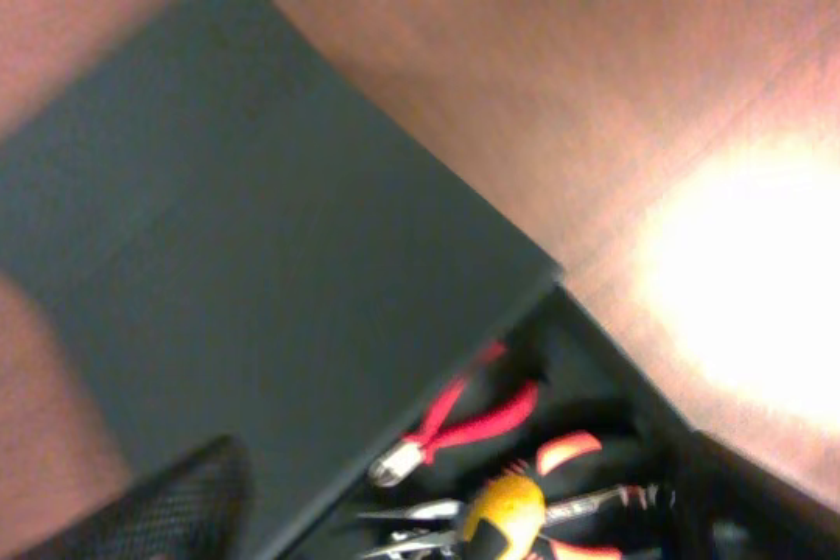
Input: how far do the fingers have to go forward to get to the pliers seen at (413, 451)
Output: Approx. 138 mm.
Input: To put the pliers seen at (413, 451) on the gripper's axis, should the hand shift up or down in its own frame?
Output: Down.
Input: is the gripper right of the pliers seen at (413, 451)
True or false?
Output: True
